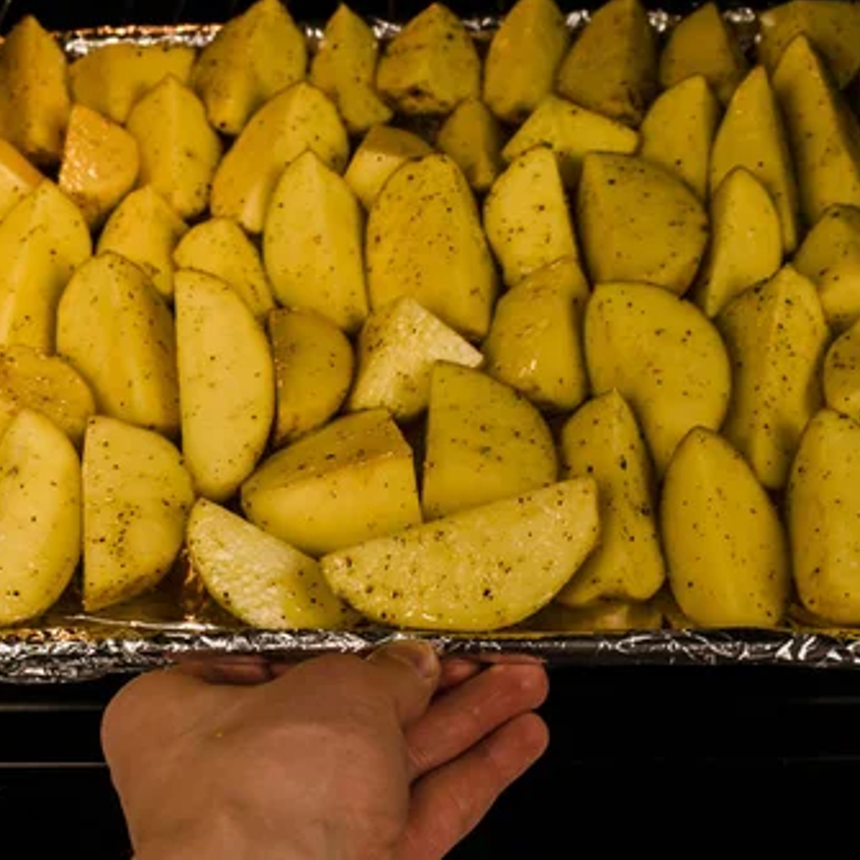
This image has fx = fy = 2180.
From where the picture was taken, the baking tray is about 27.6 inches away.
From where the picture was taken, the raw potato wedge @ column 473, row 563 is about 27.4 inches away.
In the real scene, the baking tray @ column 222, row 635 and the raw potato wedge @ column 473, row 563 are separated by 3.3 inches, point to point.
Seen from the camera, pixel column 275, row 68 lies at a depth of 34.6 inches.
